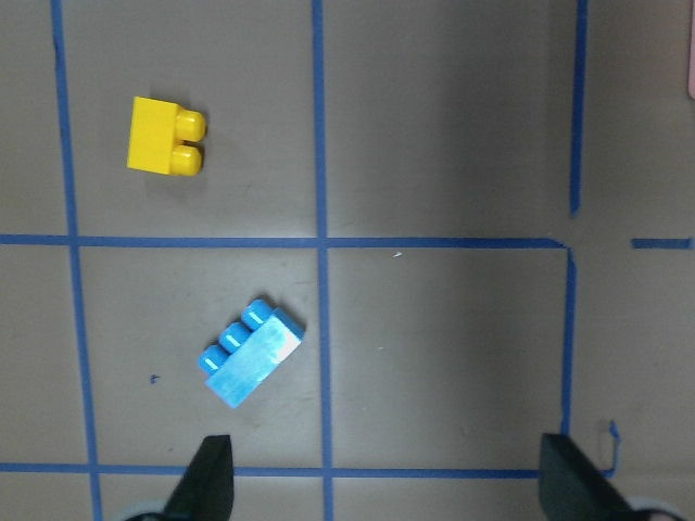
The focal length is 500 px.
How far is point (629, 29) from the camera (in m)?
0.458
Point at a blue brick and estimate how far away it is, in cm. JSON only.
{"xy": [276, 337], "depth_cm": 46.8}
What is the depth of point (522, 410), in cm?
50.8
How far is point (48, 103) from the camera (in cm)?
47.3
